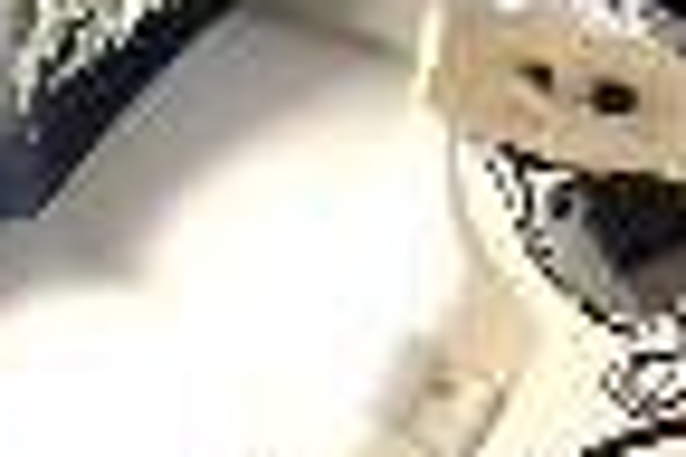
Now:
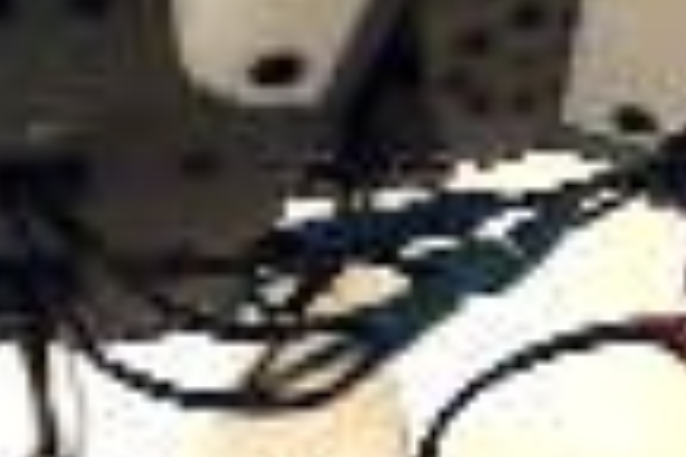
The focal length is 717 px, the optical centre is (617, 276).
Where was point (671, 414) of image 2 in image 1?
out of view
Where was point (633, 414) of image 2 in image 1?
out of view
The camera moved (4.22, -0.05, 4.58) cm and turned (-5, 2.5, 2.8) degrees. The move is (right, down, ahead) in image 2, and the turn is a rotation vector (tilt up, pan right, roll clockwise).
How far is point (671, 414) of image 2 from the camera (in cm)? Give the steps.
In image 1: out of view, so can't triangulate
Depth ≈ 213.4 cm
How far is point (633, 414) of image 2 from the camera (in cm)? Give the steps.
In image 1: out of view, so can't triangulate
Depth ≈ 210.6 cm
